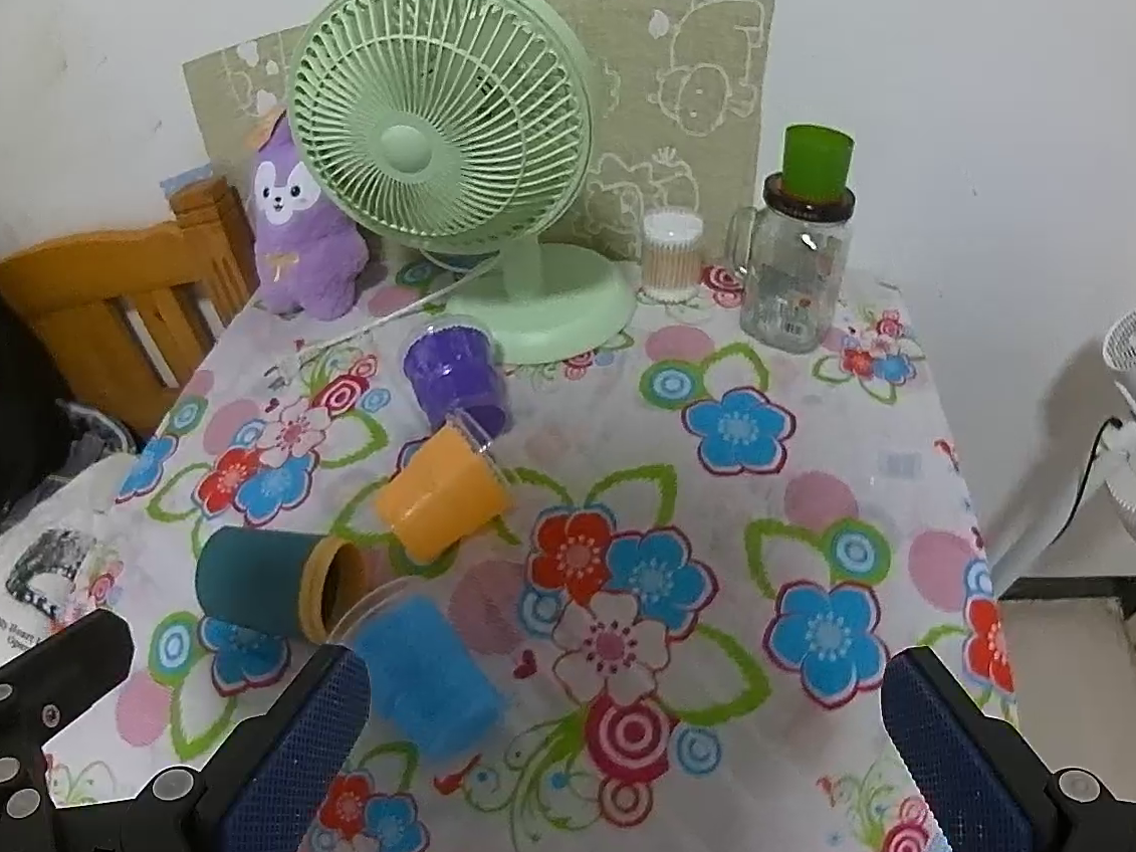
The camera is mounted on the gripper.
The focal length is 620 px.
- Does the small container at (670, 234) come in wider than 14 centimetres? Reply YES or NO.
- NO
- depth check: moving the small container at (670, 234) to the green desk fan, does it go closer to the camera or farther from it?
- closer
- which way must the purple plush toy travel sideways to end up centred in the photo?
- right
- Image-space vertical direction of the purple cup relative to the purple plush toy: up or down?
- down
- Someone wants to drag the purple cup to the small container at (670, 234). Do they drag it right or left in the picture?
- right
